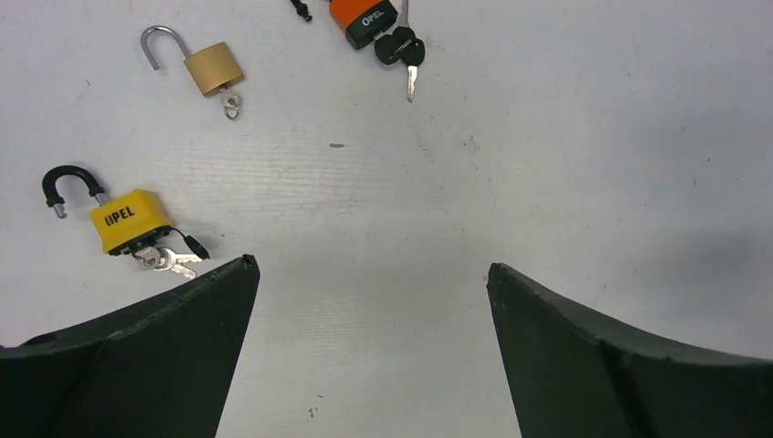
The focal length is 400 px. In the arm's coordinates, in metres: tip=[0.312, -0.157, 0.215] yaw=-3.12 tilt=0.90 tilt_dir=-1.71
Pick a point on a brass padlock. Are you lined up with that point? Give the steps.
Brass padlock: pixel (213, 67)
Going straight down, the gripper lands at: (334, 242)
Error right in the image ≈ -0.100 m
Error up in the image ≈ 0.142 m
Image right, in the arm's axes = (cos(yaw), sin(yaw)) = (cos(-3.12), sin(-3.12)) = (-1.000, -0.022)
Image up, in the arm's axes = (-sin(yaw), cos(yaw)) = (0.022, -1.000)
Move = error right · image right + error up · image up = -0.100 · (-1.000, -0.022) + 0.142 · (0.022, -1.000) = (0.103, -0.140) m
Goal = tip + move = (0.312, -0.157) + (0.103, -0.140) = (0.415, -0.297) m
Length of the move = √(0.103² + (-0.140)²) = 0.174 m
Lined up (within 0.02 m)? 0.174 ≥ 0.02, so no
